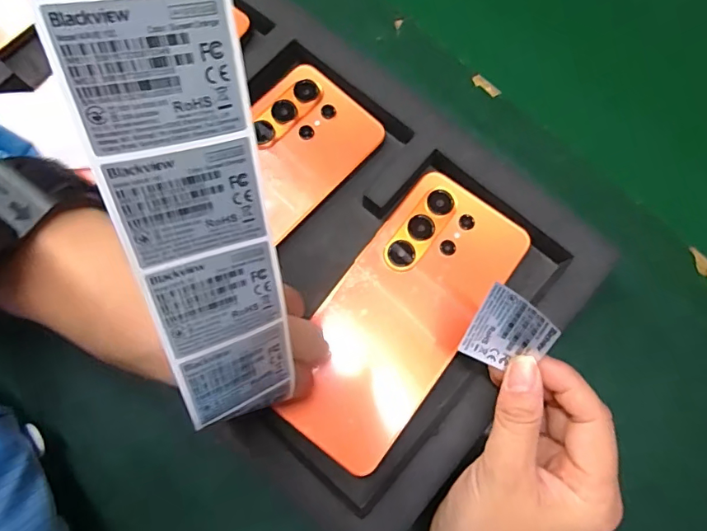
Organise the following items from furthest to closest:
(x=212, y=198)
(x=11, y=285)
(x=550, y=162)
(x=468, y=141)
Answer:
(x=550, y=162)
(x=468, y=141)
(x=11, y=285)
(x=212, y=198)

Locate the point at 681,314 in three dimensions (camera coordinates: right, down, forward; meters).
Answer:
(0.204, 0.030, 0.297)

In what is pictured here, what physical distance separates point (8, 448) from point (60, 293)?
11.3cm

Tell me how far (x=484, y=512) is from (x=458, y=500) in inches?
0.52

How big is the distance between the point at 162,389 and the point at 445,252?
199 mm

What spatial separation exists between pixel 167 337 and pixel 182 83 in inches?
3.28

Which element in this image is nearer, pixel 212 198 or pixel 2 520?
pixel 212 198

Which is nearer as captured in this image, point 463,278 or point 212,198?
point 212,198

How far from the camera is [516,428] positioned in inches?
8.24

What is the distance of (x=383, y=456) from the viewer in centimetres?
25.8

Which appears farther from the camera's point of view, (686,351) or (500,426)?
(686,351)

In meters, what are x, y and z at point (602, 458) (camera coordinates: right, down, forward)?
(0.105, 0.081, 0.201)

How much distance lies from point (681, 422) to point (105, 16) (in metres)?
0.342

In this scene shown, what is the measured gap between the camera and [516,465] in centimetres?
20.3

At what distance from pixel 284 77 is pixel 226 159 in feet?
0.637

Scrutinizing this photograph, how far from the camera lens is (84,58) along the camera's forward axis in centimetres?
11.1

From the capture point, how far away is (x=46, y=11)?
0.105m

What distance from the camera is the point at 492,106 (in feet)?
1.088

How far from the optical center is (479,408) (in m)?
0.249

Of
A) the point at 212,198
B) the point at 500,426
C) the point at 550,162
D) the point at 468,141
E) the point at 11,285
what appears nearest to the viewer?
the point at 212,198

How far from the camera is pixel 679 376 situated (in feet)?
0.951

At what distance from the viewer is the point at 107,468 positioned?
0.280 metres

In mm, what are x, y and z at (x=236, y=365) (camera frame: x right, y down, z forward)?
(-44, 38, 180)
